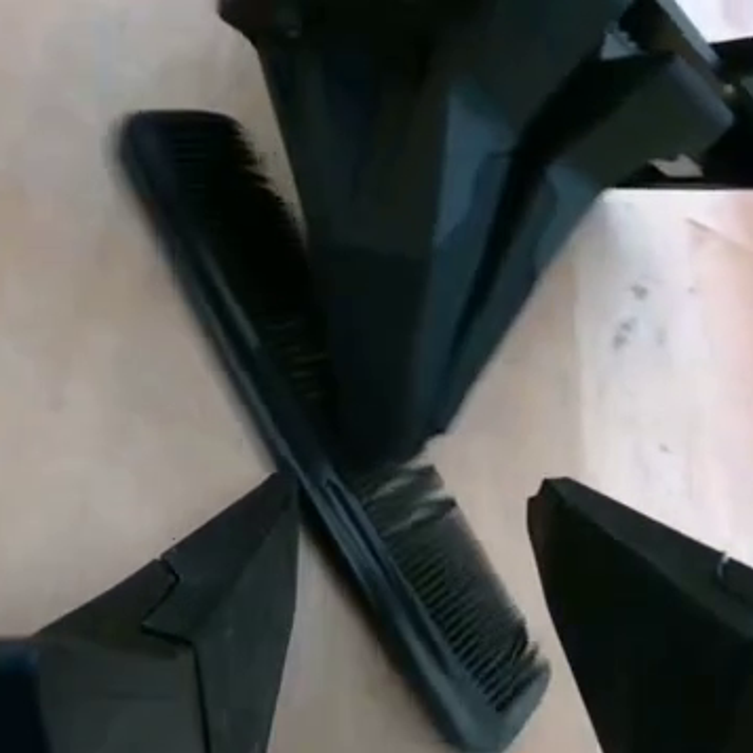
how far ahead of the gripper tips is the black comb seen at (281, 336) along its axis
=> About 0.6 inches along the axis.
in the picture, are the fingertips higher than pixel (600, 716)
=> Yes.
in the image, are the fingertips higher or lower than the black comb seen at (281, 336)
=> The fingertips are lower in the image.
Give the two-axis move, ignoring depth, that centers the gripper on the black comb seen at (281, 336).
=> Approximately 0.9 inches left and 0.9 inches up.
